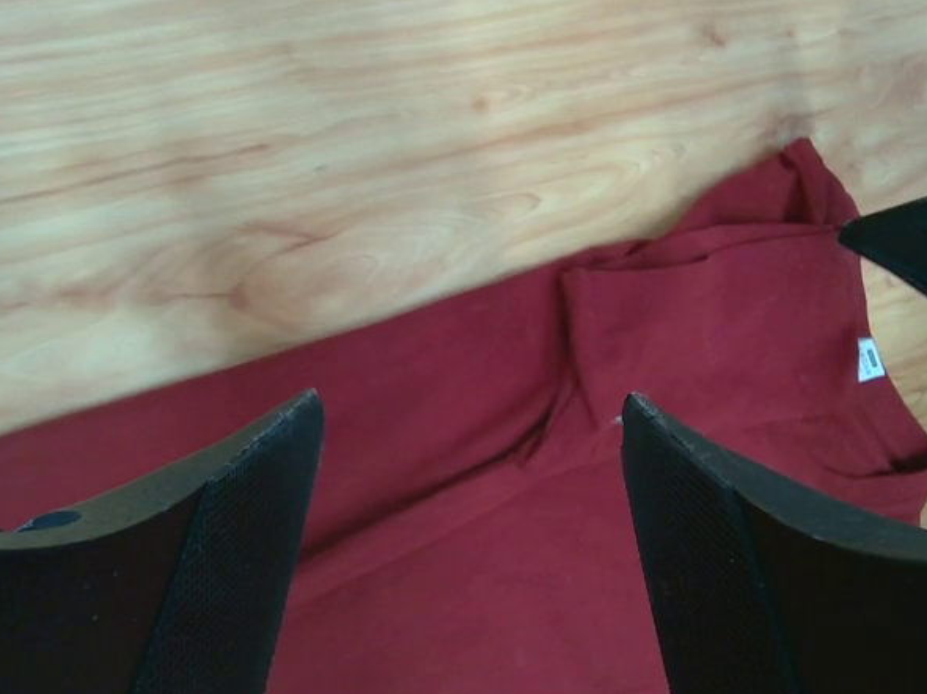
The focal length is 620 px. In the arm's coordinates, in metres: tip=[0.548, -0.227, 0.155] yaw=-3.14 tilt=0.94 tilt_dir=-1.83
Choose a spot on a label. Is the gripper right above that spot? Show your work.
Label: pixel (869, 363)
Spot straight below the gripper: (371, 384)
Error right in the image ≈ 0.296 m
Error up in the image ≈ 0.009 m
Image right, in the arm's axes = (cos(yaw), sin(yaw)) = (cos(-3.14), sin(-3.14)) = (-1.000, -0.002)
Image up, in the arm's axes = (-sin(yaw), cos(yaw)) = (0.002, -1.000)
Move = error right × image right + error up × image up = 0.296 × (-1.000, -0.002) + 0.009 × (0.002, -1.000) = (-0.296, -0.010) m
Target = tip + move = (0.548, -0.227) + (-0.296, -0.010) = (0.252, -0.237) m
Distance to move = √((-0.296)² + (-0.010)²) = 0.296 m
Lined up (within 0.02 m)? 0.296 ≥ 0.02, so no
